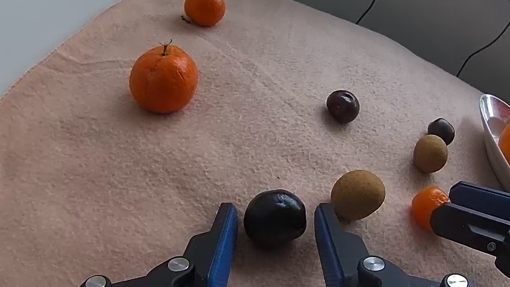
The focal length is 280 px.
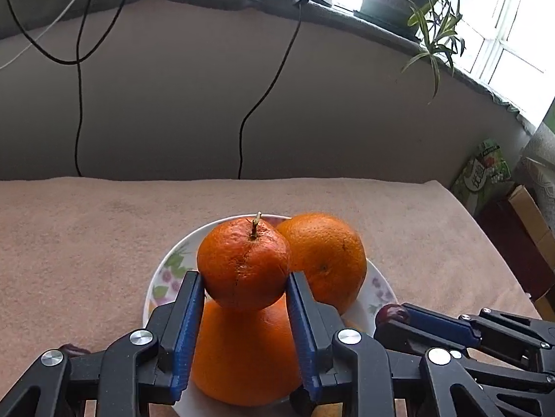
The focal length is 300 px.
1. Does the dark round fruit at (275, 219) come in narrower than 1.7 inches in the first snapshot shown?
Yes.
